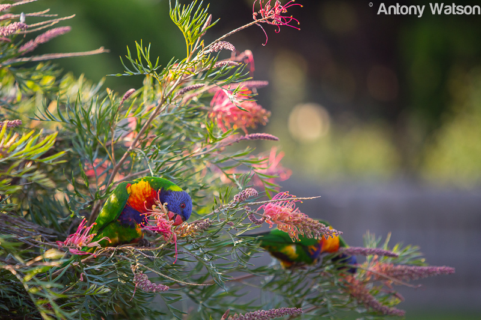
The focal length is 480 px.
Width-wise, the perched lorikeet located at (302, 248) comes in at 3.4 inches.
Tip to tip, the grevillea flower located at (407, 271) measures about 4.8 inches.
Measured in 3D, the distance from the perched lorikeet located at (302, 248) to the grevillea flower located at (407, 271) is 7.9 inches.
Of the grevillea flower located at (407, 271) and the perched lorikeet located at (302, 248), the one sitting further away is the perched lorikeet.
